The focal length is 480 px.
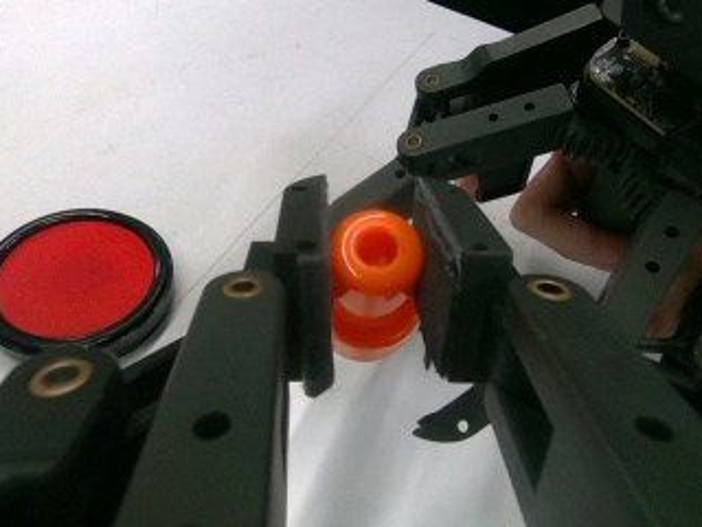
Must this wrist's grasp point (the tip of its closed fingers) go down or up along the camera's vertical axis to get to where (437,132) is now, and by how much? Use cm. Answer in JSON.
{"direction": "up", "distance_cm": 3.3}

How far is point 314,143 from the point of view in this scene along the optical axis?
274mm

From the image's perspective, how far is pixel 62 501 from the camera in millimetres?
48

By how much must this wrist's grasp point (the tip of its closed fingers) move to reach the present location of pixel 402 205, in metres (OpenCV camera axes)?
(0.013, -0.013, 0.034)

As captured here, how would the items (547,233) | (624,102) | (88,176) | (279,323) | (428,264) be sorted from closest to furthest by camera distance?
1. (279,323)
2. (428,264)
3. (624,102)
4. (547,233)
5. (88,176)

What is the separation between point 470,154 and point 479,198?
0.125 feet

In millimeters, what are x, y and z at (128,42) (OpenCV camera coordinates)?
(-142, -141, 299)

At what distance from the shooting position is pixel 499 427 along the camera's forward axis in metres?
0.084

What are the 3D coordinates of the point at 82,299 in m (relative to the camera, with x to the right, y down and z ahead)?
(-0.099, 0.013, 0.171)

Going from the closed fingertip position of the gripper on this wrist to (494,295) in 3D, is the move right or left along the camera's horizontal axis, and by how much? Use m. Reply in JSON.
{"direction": "right", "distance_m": 0.024}

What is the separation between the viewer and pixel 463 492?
6.64 inches

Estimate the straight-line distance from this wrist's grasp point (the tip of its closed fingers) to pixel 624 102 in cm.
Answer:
8.0

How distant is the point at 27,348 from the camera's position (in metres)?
0.156

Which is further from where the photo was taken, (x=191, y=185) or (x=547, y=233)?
(x=191, y=185)

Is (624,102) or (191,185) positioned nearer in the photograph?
(624,102)

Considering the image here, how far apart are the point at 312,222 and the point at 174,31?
0.292 meters

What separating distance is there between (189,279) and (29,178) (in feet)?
0.308

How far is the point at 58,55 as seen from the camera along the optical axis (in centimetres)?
27.5

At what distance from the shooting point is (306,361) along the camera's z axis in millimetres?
88

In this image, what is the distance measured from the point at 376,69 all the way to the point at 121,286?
244 mm

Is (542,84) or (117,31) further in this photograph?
(117,31)

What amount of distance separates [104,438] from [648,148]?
0.136m

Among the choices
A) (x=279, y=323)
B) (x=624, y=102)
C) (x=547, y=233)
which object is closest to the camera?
(x=279, y=323)

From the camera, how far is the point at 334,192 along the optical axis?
251 millimetres

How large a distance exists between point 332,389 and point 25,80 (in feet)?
0.789

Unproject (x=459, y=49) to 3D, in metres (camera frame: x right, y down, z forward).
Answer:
(0.089, -0.175, 0.391)

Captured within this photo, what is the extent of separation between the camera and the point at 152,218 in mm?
216
